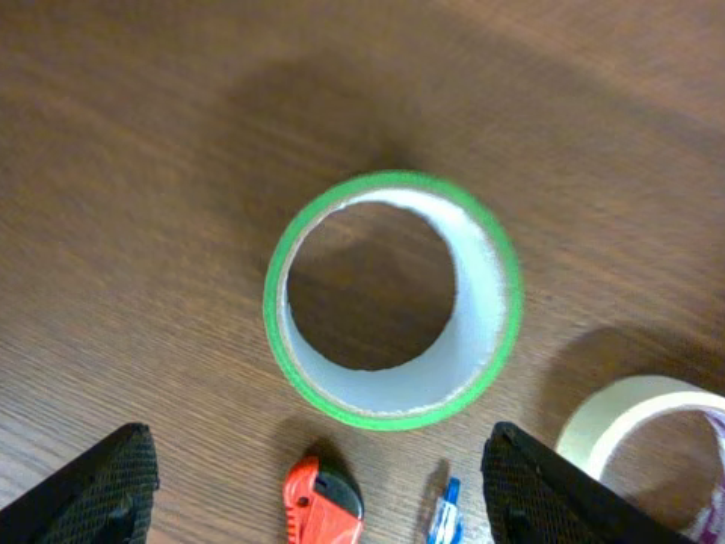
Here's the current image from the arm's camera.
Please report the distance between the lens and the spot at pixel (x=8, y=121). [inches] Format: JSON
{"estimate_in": 7.6}
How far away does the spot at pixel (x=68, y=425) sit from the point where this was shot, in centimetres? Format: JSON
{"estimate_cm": 20.5}
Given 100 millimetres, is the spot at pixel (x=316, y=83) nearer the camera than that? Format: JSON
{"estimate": false}
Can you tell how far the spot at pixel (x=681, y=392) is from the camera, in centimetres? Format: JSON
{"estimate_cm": 21.3}
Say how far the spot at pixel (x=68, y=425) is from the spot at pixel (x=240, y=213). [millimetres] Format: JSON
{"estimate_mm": 120}
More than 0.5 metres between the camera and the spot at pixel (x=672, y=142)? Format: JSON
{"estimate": false}
